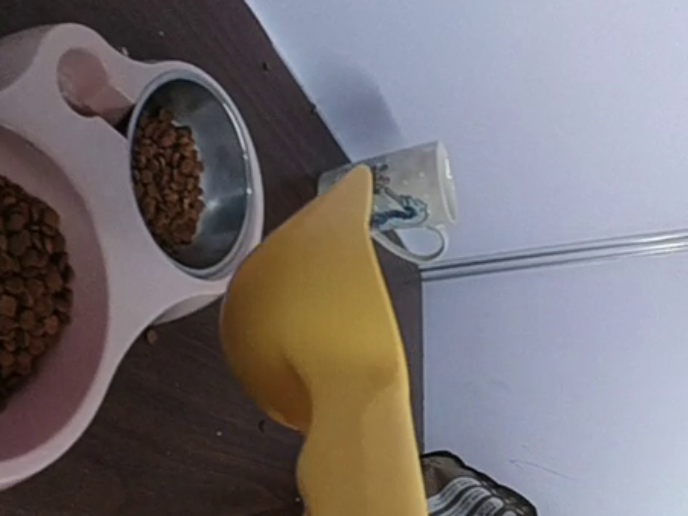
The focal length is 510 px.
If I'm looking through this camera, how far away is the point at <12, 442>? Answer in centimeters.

15.6 centimeters

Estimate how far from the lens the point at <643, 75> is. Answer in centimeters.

54.3 centimeters

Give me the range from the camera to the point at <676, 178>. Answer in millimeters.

718 millimeters

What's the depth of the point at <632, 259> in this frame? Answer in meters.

0.889 meters

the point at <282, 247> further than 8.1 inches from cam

no

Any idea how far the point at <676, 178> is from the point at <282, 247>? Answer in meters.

0.825 meters

